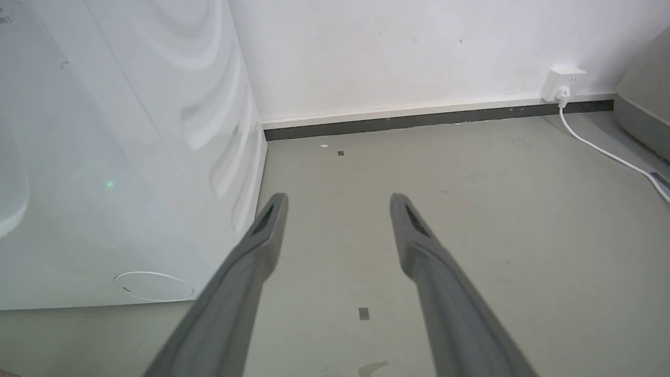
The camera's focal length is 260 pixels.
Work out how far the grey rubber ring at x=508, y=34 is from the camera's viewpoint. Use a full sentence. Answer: No grey rubber ring in view, so I can't say.
Locate the wall socket with one point. Answer: x=561, y=81
